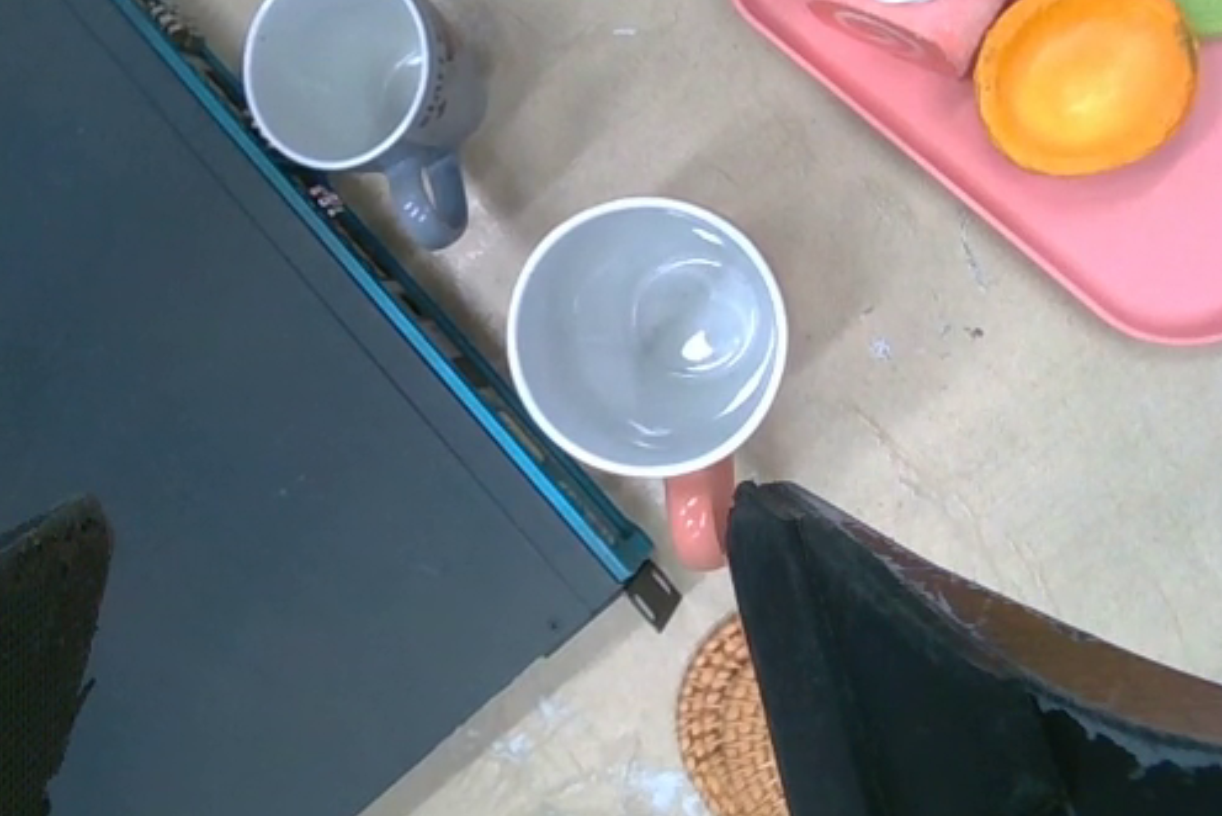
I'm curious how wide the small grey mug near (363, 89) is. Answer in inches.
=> About 3.2 inches
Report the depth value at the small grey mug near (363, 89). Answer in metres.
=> About 0.359 metres
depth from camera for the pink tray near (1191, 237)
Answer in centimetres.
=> About 34.2 centimetres
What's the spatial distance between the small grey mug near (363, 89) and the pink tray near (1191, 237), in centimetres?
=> About 27.7 centimetres
